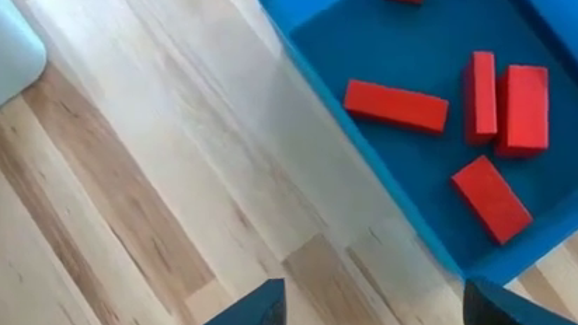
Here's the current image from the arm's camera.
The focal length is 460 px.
Before approaching the tray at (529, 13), how far must I move horizontally and vertically to be lined up in mm?
Right: 141 mm, up: 82 mm.
The gripper needs to line up with the red block at (483, 187); what side-to-side move does that take in mm?
Right: 95 mm.
Looking at this frame, how far are the fingertips from the orange-red block at (522, 142) in mm?
Approximately 256 mm.
how far ahead of the gripper tips is the tray along its axis
Use mm.
Approximately 294 mm.
how far is the red block at (483, 187) in front of gripper along the direction its pointing
Use mm.
Approximately 220 mm.
